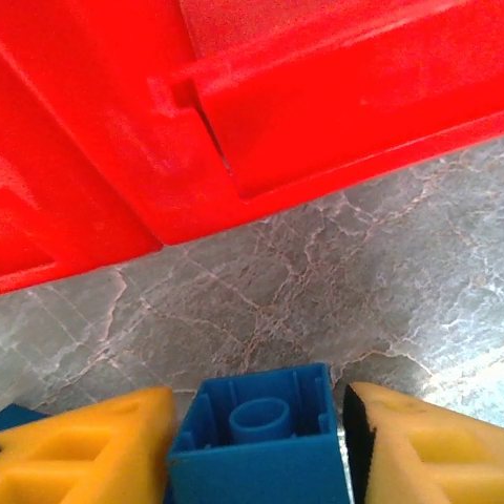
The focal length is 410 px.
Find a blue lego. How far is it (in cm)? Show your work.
Location: (261, 446)
Endpoints: (177, 433), (338, 433)
Size in the image = 338 - 177 = 161 px
Actual size ~ 3.1 cm
Depth = focal length * actual size / size in the image = 410 * 3.1 / 161 = 7.9 cm
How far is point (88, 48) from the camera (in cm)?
4.0
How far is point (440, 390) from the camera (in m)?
0.099
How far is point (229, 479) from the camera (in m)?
0.073
